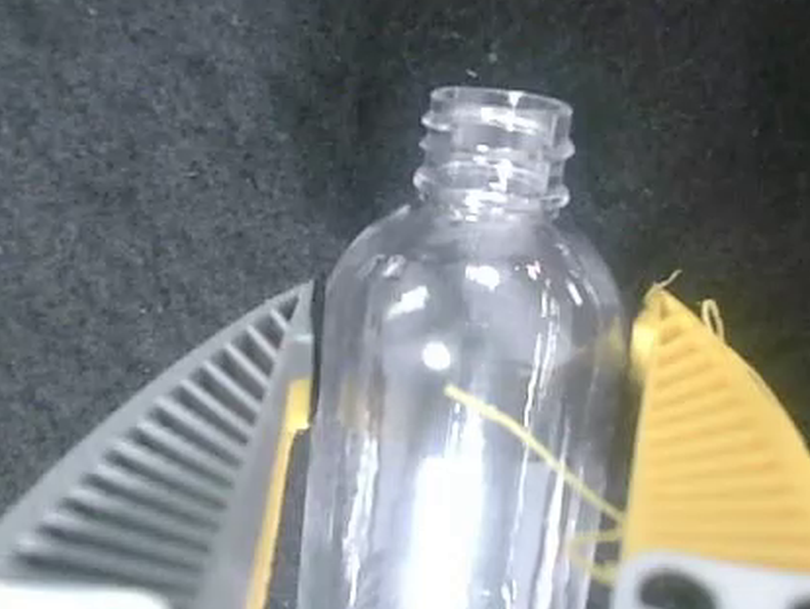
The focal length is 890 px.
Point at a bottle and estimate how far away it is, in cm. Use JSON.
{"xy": [439, 523], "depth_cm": 11.0}
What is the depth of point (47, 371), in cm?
15.7
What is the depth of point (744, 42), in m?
0.135
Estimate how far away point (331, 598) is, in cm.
11.5
